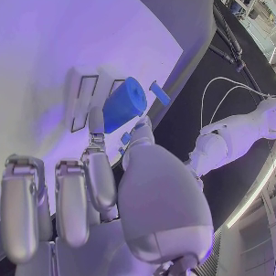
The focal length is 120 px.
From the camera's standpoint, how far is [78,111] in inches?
4.40

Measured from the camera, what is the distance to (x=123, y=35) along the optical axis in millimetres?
108

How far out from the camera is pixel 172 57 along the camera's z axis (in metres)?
0.251

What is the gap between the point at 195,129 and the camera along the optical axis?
751 mm

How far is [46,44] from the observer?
0.056m

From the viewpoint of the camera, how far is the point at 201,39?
355mm

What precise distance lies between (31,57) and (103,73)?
64 millimetres

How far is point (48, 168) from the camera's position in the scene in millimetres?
133

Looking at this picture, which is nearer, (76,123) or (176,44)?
(76,123)

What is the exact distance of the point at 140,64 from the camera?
166mm

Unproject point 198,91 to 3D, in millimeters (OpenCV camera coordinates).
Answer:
(357, -216, 665)

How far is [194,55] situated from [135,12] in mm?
405

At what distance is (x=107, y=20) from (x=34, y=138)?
0.108 m

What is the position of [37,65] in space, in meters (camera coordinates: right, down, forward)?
(-0.065, -0.041, 0.059)

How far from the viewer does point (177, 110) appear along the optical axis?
75.7 cm

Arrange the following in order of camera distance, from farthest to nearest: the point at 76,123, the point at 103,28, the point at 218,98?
1. the point at 218,98
2. the point at 76,123
3. the point at 103,28

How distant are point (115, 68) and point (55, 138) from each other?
9.3 centimetres

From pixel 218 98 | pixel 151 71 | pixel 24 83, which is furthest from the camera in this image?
pixel 218 98

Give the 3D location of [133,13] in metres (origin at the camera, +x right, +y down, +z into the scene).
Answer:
(0.000, -0.098, 0.099)

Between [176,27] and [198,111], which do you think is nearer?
[176,27]

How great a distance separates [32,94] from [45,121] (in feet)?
0.099

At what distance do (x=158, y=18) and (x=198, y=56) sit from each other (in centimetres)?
46.3
